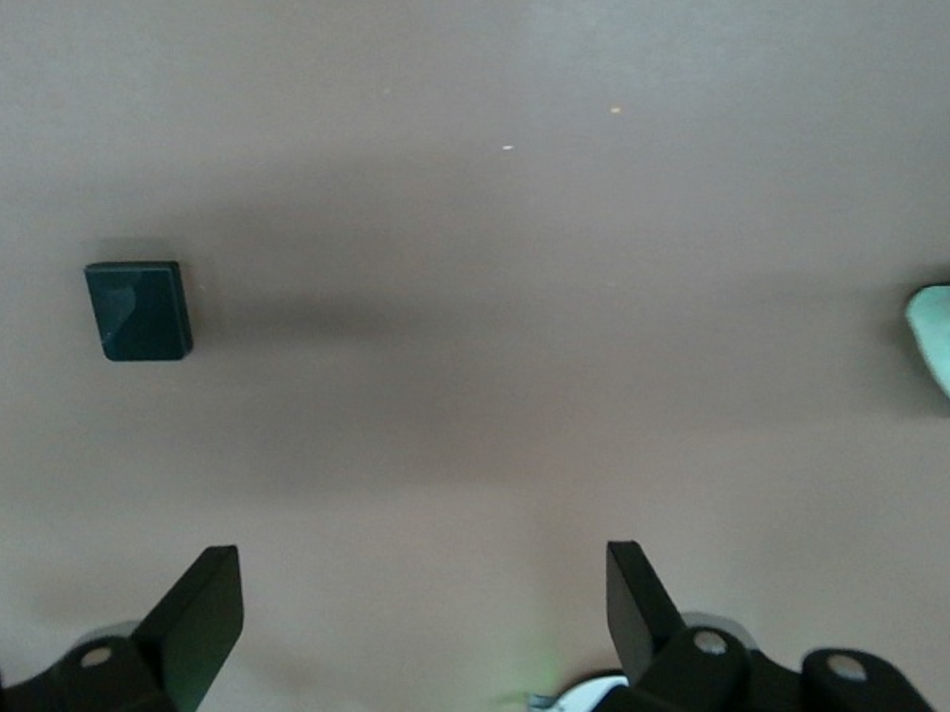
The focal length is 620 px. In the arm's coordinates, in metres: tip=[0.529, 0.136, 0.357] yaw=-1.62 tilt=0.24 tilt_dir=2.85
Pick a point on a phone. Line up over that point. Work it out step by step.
Phone: at (137, 307)
Going straight down, the gripper lands at: (473, 252)
Offset right in the picture ~ -0.272 m
Offset up in the picture ~ -0.042 m
Picture right, in the arm's axes = (cos(yaw), sin(yaw)) = (cos(-1.62), sin(-1.62)) = (-0.049, -0.999)
Picture up, in the arm's axes = (-sin(yaw), cos(yaw)) = (0.999, -0.049)
Move = offset right * picture right + offset up * picture up = -0.272 * (-0.049, -0.999) + (-0.042) * (0.999, -0.049) = (-0.029, 0.274) m
New position = tip + move = (0.529, 0.136) + (-0.029, 0.274) = (0.500, 0.410) m
Length of the move = sqrt((-0.029)**2 + 0.274**2) = 0.276 m
Lined up before the move (within 0.02 m)? 0.276 >= 0.02, so no
